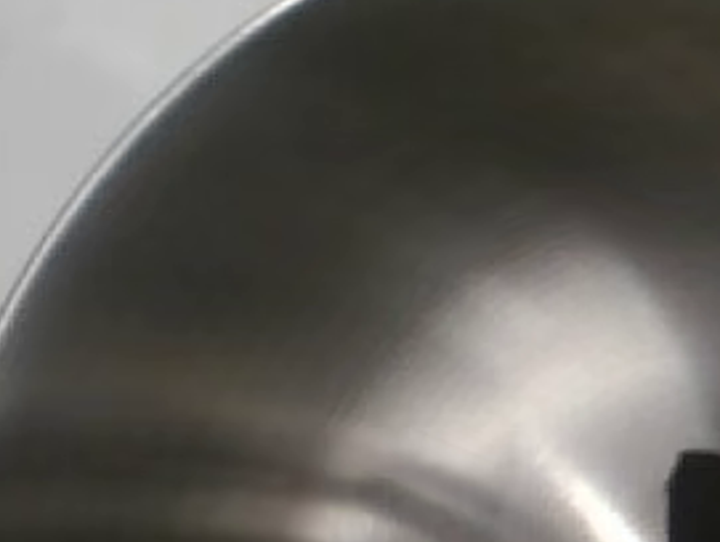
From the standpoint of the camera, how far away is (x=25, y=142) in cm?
39.1

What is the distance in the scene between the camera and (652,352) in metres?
0.27

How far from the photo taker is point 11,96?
0.40 metres

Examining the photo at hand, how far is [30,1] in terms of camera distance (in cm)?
40.8

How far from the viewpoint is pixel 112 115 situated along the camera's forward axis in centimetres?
38.1

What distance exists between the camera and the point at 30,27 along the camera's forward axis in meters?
0.41

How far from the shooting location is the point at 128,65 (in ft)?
1.25

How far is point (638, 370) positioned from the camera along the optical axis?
27.3 centimetres

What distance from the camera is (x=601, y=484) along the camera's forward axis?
27.2 cm
